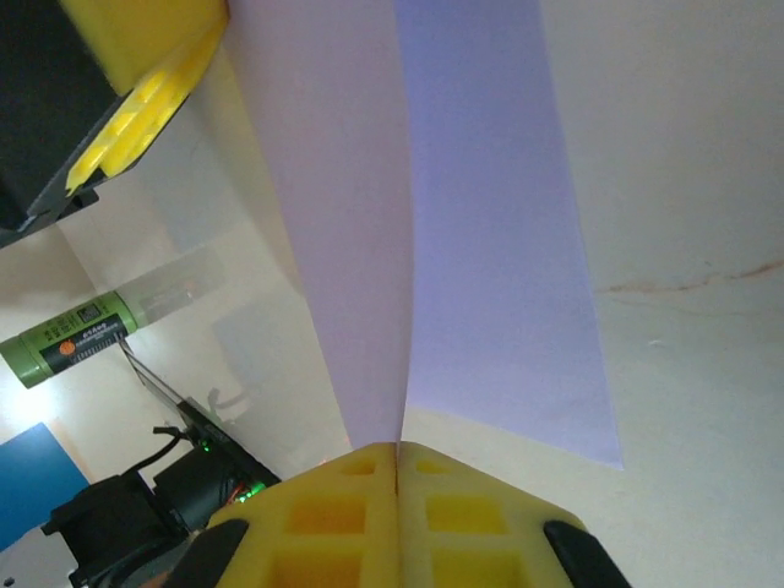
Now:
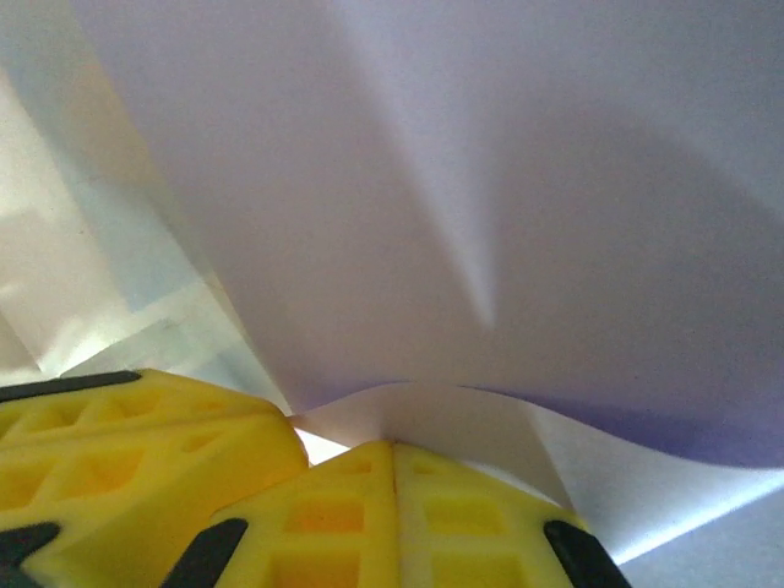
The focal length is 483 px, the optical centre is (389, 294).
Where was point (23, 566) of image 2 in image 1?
[88, 129]
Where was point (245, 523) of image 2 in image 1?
on the gripper
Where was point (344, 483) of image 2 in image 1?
on the gripper
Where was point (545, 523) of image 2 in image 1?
on the gripper
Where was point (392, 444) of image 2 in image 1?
on the gripper
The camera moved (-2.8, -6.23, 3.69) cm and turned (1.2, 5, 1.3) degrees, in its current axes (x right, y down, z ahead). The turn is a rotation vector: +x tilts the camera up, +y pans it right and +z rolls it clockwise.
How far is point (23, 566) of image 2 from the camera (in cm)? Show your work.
Same point in image 1: (88, 129)
Lens distortion: small
With the camera's turn undone = (88, 129) rotated by (-1.2, -5, -1.3) degrees = (25, 138)
Shift in y = 138 - 566 = -428 px
Pixels from centre = 138 - 294 = -156 px
Depth = (focal length · move down - pixels from centre · move ahead) / shift = (483 · (-6.23) - (-156) · 3.69) / (-428) = (-3009.09 - (-575.64)) / (-428) = -2433.45 / (-428) = 5.7 cm
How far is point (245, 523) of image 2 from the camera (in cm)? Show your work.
Same point in image 1: it moves with the camera, so can't triangulate
Estimated depth ≈ 6.3 cm
